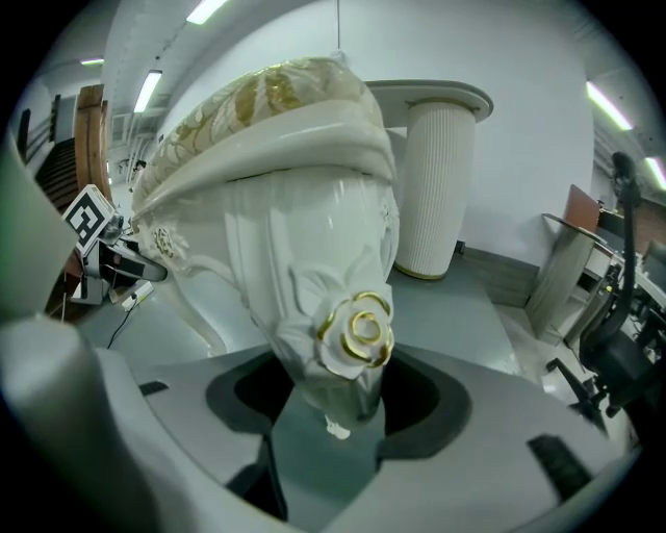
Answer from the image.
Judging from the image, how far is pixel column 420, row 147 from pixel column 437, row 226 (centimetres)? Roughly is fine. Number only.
30
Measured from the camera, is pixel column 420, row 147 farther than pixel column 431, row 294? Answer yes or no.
No.
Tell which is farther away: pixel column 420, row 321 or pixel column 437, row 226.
pixel column 437, row 226
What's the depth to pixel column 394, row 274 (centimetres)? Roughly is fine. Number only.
70
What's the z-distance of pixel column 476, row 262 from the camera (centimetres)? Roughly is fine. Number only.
80
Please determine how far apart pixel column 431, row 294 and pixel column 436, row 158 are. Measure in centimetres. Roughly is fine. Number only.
51
